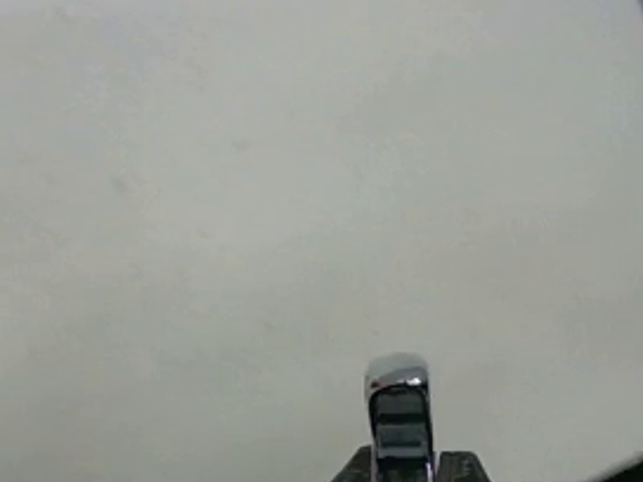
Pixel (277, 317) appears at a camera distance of 14.6 inches.
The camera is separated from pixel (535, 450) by 17.3 inches.
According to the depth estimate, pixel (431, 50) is 18.6 inches from the camera.
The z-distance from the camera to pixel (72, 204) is 13.1 inches.
